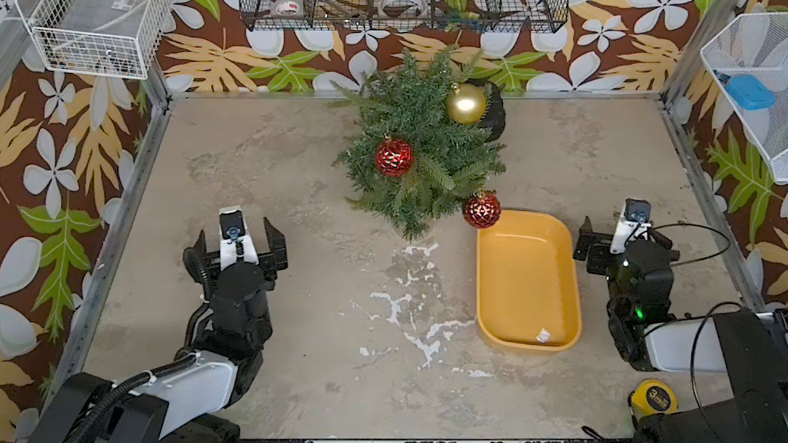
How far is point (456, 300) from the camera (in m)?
0.93
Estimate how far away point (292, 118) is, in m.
1.19
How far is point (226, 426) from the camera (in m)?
0.68
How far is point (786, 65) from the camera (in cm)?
90.3
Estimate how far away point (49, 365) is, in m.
0.87
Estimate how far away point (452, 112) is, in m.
0.75
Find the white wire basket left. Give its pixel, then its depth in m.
(100, 4), 0.870 m
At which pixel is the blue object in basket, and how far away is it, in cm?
(750, 92), 87.1 cm
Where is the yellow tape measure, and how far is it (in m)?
(651, 396), 0.803 m
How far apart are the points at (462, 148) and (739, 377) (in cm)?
43.0
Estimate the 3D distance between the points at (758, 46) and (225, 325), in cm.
102.5
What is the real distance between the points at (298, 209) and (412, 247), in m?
0.23
